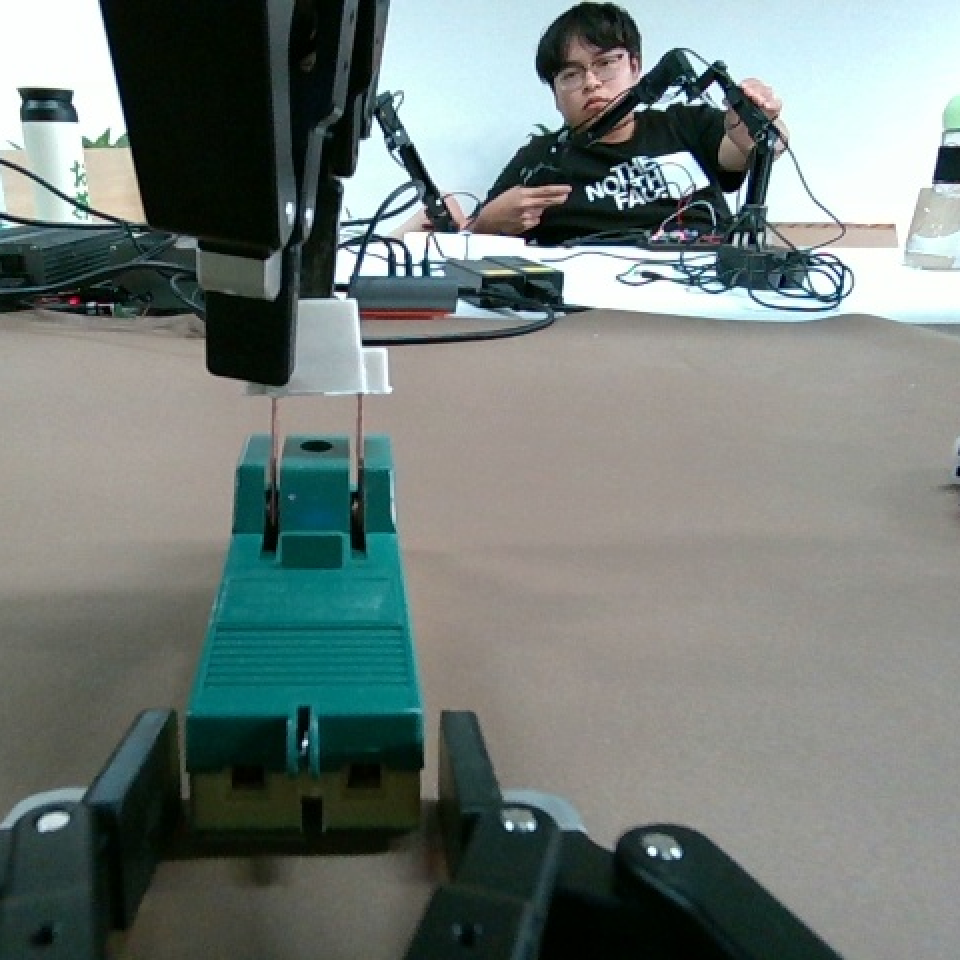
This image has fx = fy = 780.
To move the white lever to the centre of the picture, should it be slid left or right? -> Right
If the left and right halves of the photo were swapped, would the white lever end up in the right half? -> Yes
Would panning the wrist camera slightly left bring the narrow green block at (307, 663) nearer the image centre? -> Yes
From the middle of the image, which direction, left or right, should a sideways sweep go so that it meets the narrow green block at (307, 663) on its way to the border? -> Left
